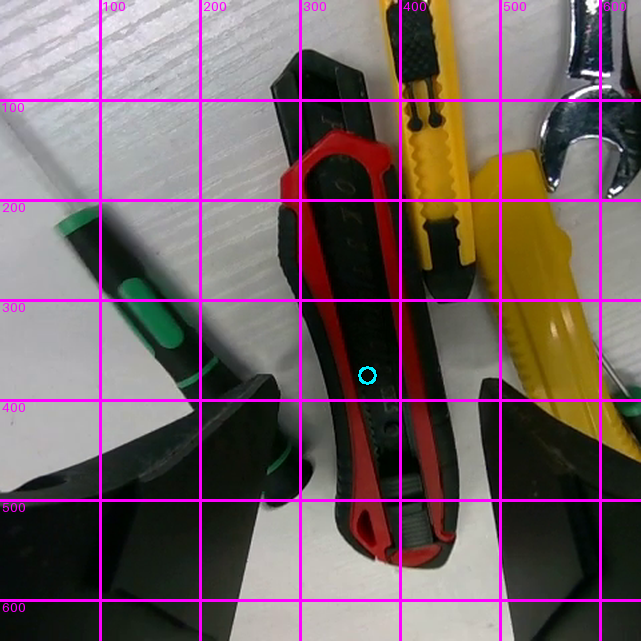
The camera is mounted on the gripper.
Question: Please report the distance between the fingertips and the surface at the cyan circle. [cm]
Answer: 1.1 cm from the fingertips.

